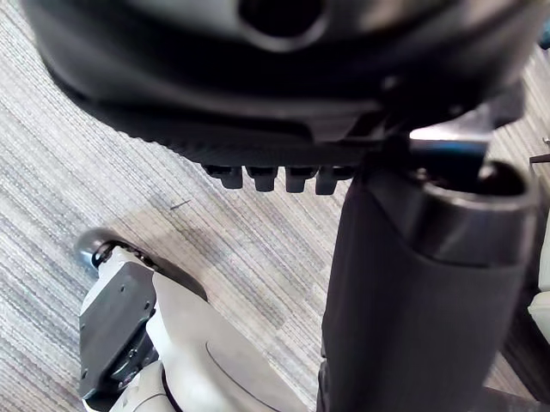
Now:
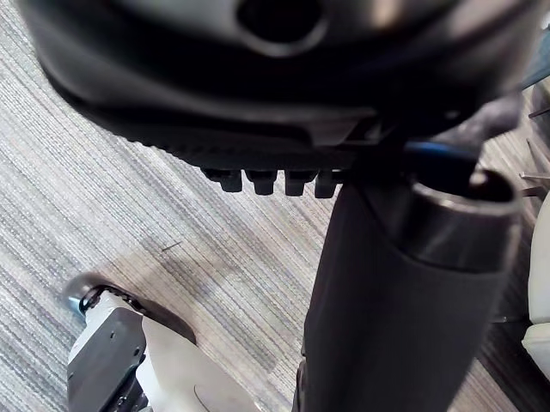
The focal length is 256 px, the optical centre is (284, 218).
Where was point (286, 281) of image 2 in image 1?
[295, 244]
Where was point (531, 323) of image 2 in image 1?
[539, 290]
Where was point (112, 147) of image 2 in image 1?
hidden
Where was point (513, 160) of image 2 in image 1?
[539, 124]
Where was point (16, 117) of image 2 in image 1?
[11, 62]
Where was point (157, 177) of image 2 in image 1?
hidden
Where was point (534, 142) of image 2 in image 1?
out of view
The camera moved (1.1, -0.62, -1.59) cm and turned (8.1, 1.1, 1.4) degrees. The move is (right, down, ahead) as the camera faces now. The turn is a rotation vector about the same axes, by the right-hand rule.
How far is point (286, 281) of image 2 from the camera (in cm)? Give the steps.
In image 1: (295, 244)
Lens distortion: small
Without the rotation = (295, 244) rotated by (-8.1, -1.1, -1.4) degrees = (291, 281)
Disparity in x = 291 - 286 = 5 px, too small to triangulate
Depth ≈ 49.4 cm
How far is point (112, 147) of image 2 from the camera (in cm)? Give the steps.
In image 1: hidden, so can't triangulate
Depth ≈ 43.9 cm
